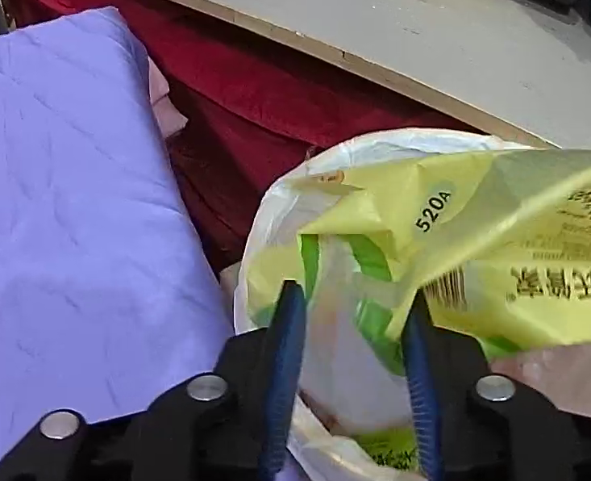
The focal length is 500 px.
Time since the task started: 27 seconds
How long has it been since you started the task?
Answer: 27 seconds
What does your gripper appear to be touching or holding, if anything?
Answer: It seems to be touching a yellow plastic wrapper
How far apart are the pale counter at pixel (398, 20) and the white-lined trash bin at pixel (285, 206) in real space, point to point, in mm?
Answer: About 221 millimetres
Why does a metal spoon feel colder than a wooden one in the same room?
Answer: Metal conducts heat away from your hand faster than wood does.
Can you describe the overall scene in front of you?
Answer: My two dark gripper fingers are over a bin lined with a white bag, with a yellow and green printed plastic wrapper at its opening. A purple quilted-looking fabric surface is on the left, and dark red fabric lies behind the bin. A pale surface with a wood-toned edge runs across the upper right.
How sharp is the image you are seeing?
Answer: Slightly soft, but mostly clear
